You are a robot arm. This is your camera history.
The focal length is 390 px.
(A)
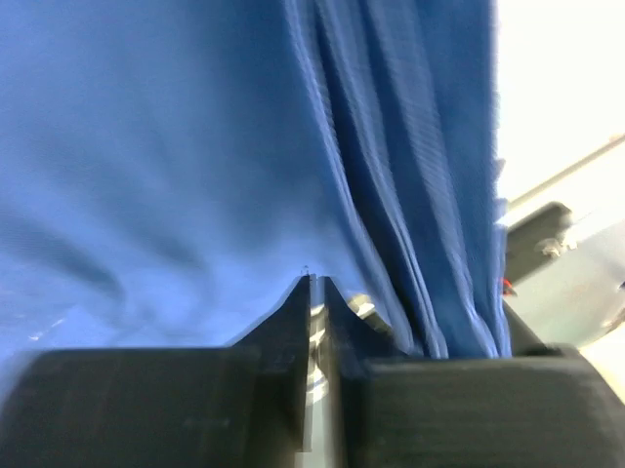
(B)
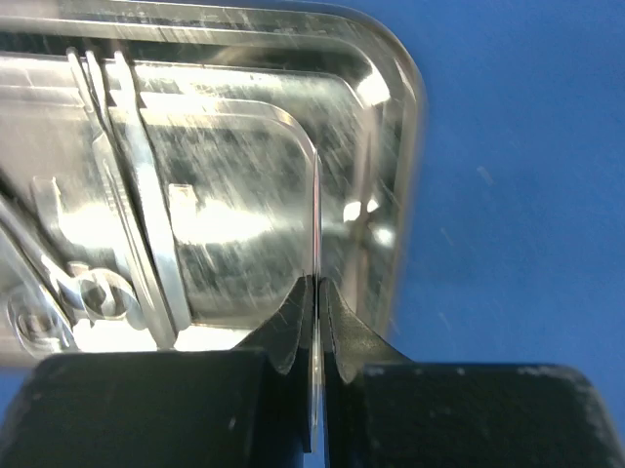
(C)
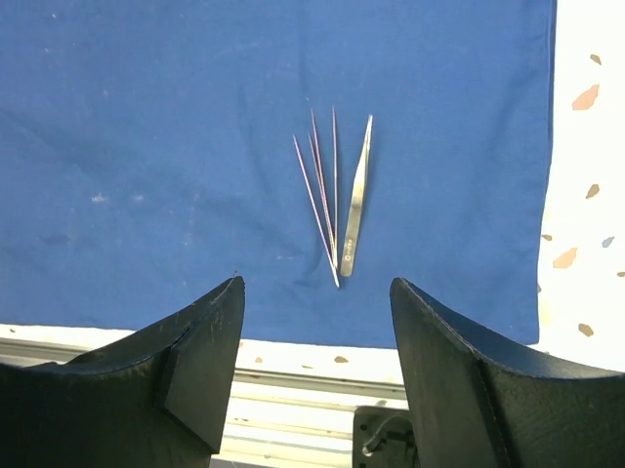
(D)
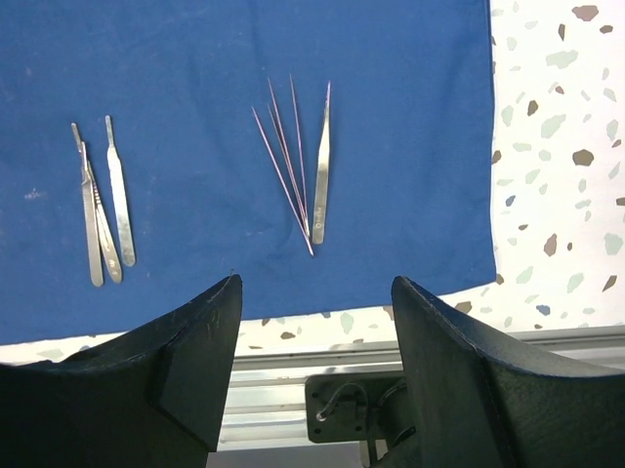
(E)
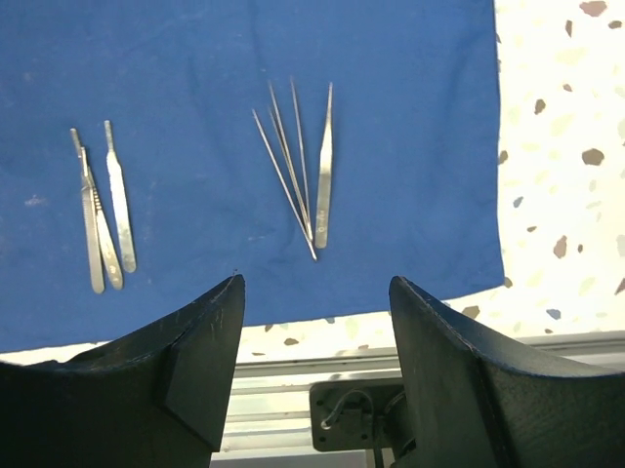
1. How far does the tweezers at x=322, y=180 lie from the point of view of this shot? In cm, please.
31.4
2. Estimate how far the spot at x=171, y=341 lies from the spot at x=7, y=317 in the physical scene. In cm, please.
35.7
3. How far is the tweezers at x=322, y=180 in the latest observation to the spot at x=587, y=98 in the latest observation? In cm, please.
22.7
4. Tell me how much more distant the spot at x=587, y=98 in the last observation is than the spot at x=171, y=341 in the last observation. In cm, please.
22.6
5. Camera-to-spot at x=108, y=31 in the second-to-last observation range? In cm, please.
28.8
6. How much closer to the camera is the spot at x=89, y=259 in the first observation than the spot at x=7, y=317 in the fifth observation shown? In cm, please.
20.4
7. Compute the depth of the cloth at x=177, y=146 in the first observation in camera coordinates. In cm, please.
11.9
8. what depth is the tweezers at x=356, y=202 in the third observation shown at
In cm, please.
31.1
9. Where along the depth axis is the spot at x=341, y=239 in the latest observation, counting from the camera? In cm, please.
32.8
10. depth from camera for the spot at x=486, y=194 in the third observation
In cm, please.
29.6
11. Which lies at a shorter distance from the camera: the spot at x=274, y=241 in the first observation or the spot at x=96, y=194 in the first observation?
spot at x=96, y=194 in the first observation
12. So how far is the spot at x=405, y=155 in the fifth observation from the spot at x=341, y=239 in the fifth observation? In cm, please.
8.7
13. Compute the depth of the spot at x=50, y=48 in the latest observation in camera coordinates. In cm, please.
28.6
